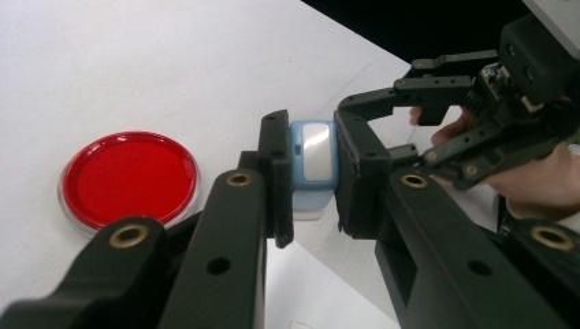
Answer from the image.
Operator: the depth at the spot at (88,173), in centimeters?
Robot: ~18.0 centimeters.
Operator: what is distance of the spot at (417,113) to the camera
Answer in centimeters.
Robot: ~22.6 centimeters.
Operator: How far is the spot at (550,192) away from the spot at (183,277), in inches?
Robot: ~10.2 inches.
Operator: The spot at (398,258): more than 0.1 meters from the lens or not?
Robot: No.
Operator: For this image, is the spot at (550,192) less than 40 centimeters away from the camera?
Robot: Yes.
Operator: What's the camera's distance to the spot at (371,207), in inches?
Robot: ~3.5 inches.
